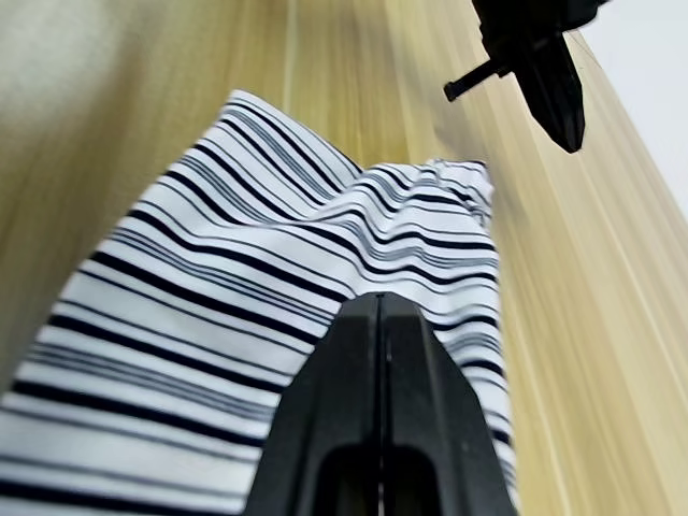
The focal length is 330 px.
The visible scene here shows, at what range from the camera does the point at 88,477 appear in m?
0.092

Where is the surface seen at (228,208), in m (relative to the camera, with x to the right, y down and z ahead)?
(-0.055, -0.031, 0.148)

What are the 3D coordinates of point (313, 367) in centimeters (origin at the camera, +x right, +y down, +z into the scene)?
(-0.7, 1.8, 6.5)

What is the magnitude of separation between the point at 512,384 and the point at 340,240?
14.2 cm

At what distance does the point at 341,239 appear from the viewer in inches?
6.49

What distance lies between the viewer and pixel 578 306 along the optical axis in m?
0.302

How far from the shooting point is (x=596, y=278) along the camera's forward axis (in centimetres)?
34.4

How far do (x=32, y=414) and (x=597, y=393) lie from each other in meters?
0.334

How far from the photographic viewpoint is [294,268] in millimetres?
146

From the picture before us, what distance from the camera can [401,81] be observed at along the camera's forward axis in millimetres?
298

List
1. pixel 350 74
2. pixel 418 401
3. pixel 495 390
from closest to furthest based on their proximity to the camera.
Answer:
pixel 418 401, pixel 495 390, pixel 350 74

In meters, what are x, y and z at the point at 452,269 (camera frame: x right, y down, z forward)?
(0.063, -0.005, 0.202)

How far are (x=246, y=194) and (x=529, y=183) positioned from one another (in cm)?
32.0

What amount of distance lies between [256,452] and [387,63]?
32.0 centimetres

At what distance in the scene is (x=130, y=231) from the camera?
0.405 feet

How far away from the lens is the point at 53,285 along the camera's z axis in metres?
0.106

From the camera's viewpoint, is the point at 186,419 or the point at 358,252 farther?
the point at 358,252

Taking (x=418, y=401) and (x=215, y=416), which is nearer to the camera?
(x=418, y=401)

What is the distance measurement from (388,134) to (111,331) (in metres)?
0.218

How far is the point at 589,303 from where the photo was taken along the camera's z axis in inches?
12.37

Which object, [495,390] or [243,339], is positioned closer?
[243,339]

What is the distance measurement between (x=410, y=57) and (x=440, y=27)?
11.9cm

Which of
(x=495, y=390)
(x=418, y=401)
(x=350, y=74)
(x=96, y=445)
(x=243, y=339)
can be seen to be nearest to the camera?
(x=418, y=401)
